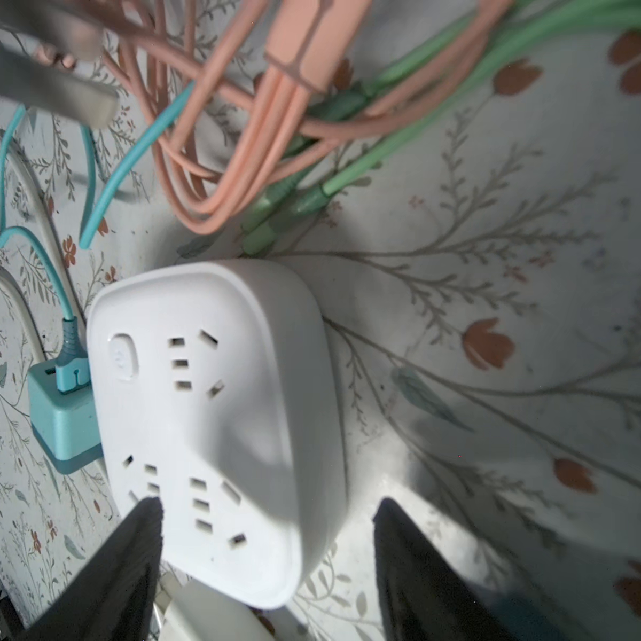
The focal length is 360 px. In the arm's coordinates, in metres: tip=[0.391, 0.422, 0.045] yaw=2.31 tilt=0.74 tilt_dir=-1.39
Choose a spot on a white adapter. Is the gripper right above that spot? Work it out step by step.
White adapter: pixel (206, 337)
Where the gripper would land: (268, 514)
Gap right in the image ≈ -0.022 m
Gap up in the image ≈ 0.043 m
Image right, in the arm's axes = (cos(yaw), sin(yaw)) = (cos(2.31), sin(2.31)) = (-0.674, 0.739)
Image up, in the arm's axes = (-sin(yaw), cos(yaw)) = (-0.739, -0.674)
Move = gap right × image right + gap up × image up = -0.022 × (-0.674, 0.739) + 0.043 × (-0.739, -0.674) = (-0.017, -0.045) m
Goal = tip + move = (0.391, 0.422) + (-0.017, -0.045) = (0.374, 0.377) m
Length of the move = √((-0.017)² + (-0.045)²) = 0.048 m
Lined up (within 0.02 m)? 0.048 ≥ 0.02, so no
